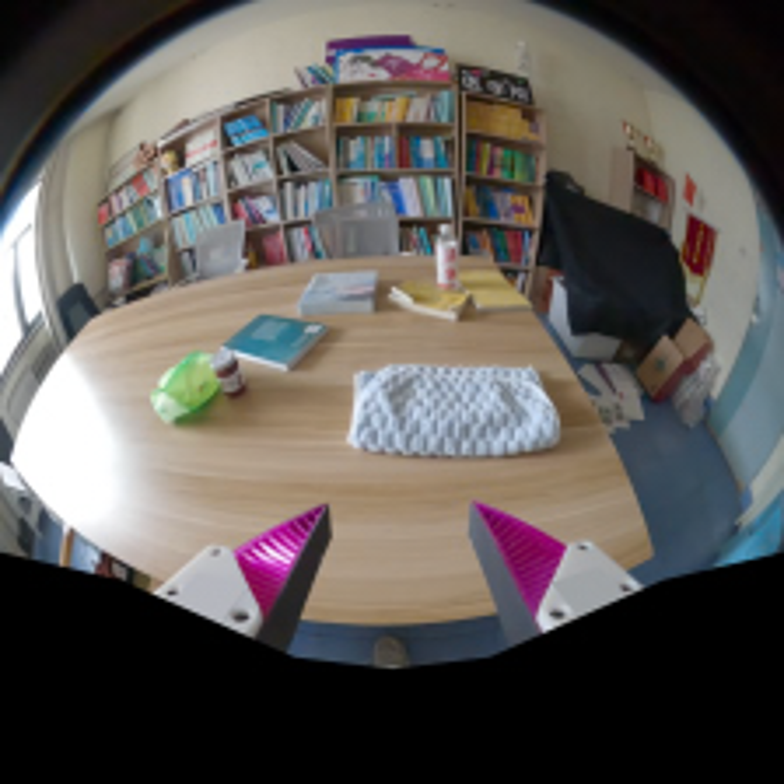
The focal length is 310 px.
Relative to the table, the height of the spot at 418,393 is 1.4 inches.
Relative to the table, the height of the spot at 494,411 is 1.6 inches.
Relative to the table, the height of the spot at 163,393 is 3.0 inches.
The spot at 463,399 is 1.3 inches above the table.
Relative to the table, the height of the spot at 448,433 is 1.2 inches.
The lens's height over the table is 16.1 inches.
